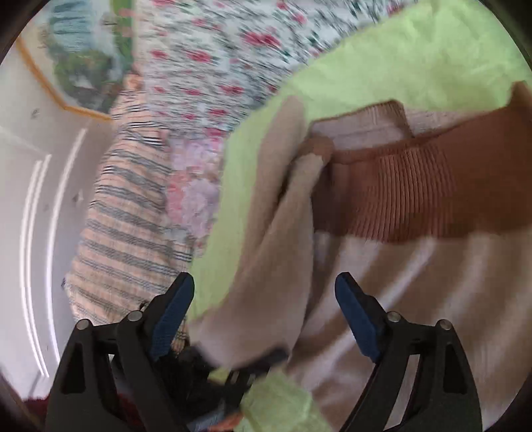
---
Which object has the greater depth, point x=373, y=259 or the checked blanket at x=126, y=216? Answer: the checked blanket at x=126, y=216
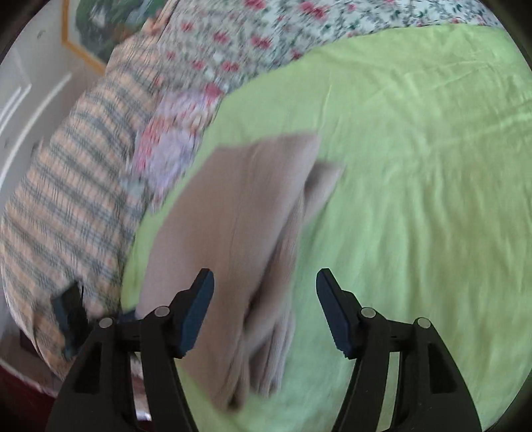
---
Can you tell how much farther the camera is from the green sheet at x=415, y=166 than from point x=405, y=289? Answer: 3.9 centimetres
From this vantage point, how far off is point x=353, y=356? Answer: 6.1 centimetres
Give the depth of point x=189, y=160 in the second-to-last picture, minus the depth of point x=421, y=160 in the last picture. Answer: 49.0 centimetres
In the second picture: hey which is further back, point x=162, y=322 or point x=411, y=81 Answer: point x=411, y=81
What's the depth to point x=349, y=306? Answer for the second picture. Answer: 7.8 centimetres
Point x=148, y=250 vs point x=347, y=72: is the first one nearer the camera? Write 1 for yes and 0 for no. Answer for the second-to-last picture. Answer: 0
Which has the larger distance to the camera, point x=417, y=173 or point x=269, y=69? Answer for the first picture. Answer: point x=269, y=69
